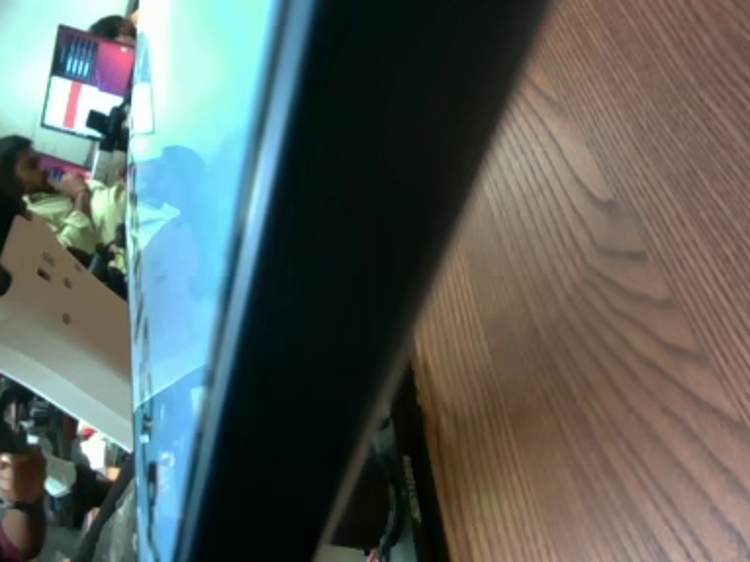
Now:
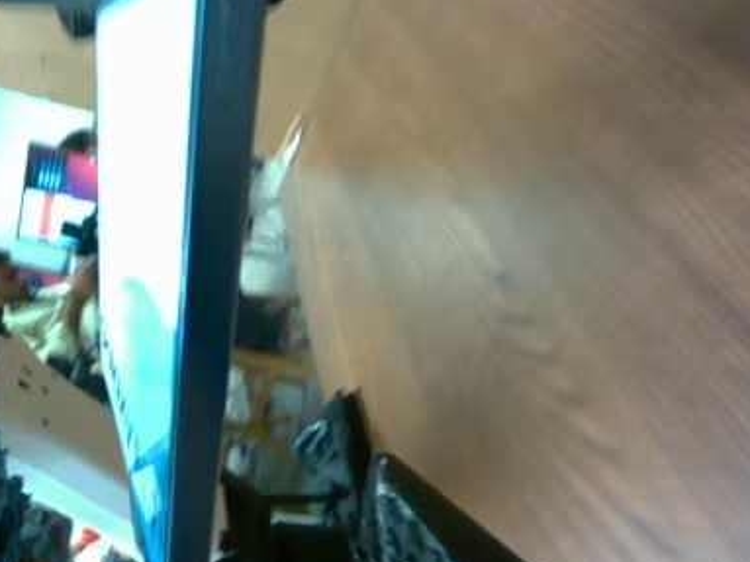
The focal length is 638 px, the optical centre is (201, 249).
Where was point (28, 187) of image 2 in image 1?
[55, 73]
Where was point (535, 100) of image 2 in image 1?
out of view
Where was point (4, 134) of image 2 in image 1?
[33, 16]
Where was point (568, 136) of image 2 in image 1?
[733, 32]
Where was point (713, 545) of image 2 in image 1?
out of view
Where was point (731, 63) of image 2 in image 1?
out of view
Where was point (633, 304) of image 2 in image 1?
out of view
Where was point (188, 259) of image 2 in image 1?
moved
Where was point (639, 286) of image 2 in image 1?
out of view
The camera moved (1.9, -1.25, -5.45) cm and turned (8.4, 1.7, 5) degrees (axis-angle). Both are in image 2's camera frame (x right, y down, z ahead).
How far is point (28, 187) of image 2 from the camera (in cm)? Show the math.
In image 1: (55, 73)
Lens distortion: small
Corrected for the turn = (55, 73) rotated by (-8.4, -1.7, -5) degrees = (29, 183)
Shift in y = 183 - 187 = -4 px, too small to triangulate
Estimated depth ≈ 250.8 cm
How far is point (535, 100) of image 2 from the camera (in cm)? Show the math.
In image 1: out of view, so can't triangulate
Estimated depth ≈ 41.3 cm
